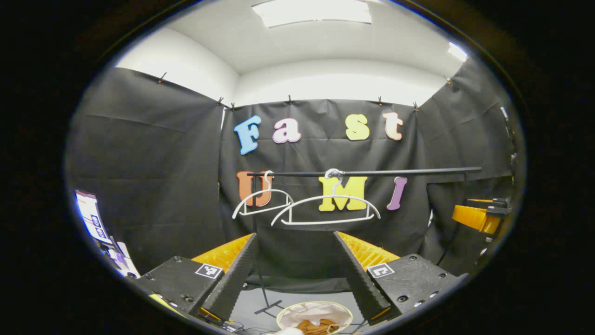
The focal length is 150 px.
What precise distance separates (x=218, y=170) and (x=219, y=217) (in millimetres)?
421

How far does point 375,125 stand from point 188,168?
134.4 centimetres

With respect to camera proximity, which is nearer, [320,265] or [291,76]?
[320,265]

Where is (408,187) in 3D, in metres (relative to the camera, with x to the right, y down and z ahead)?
(0.783, 0.138, 0.820)

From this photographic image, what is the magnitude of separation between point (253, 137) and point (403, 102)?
1.315 metres

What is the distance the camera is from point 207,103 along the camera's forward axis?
0.922 metres

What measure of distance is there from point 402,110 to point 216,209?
1.681 metres

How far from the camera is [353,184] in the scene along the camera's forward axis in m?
0.906

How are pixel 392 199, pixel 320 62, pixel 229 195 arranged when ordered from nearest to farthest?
pixel 392 199 < pixel 229 195 < pixel 320 62

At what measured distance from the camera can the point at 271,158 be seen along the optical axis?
1029 mm

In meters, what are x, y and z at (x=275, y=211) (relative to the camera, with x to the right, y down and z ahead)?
(-0.145, 0.316, 0.963)

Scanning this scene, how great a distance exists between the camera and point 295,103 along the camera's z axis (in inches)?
41.83

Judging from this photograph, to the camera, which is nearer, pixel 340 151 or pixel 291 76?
pixel 340 151

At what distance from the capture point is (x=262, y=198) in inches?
39.12

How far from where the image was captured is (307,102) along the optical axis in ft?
3.426

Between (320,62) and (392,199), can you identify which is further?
(320,62)

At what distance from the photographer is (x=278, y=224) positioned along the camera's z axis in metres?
0.946

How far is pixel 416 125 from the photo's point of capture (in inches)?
32.77

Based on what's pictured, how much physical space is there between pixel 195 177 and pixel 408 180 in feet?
4.831

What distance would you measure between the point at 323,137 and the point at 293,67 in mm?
1582

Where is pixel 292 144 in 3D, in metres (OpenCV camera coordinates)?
(-0.033, -0.208, 1.020)

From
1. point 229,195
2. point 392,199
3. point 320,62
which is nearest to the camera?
point 392,199

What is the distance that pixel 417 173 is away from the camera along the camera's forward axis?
274 millimetres
